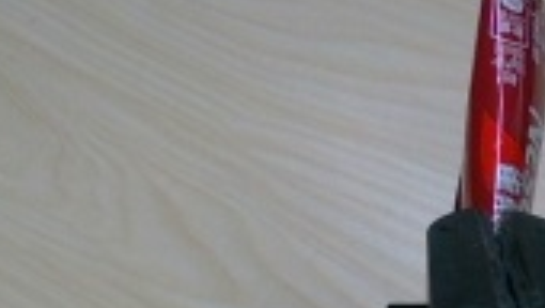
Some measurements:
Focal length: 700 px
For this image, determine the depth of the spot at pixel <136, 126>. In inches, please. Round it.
13 in

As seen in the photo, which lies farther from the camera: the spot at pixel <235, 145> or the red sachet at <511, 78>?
the spot at pixel <235, 145>

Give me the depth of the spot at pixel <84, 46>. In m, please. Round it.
0.38 m

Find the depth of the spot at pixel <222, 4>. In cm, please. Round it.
37 cm

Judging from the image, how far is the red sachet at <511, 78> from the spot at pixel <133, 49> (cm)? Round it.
27 cm

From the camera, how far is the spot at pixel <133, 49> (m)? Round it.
0.37 m

